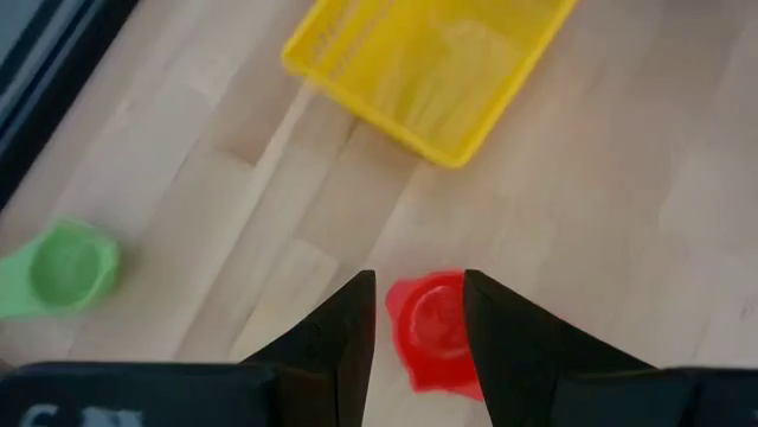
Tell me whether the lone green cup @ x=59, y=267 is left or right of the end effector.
Left
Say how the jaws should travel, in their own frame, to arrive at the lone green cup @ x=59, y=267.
Left: 215 millimetres; down: 56 millimetres; forward: 118 millimetres
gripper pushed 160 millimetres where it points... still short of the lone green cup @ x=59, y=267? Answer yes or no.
No
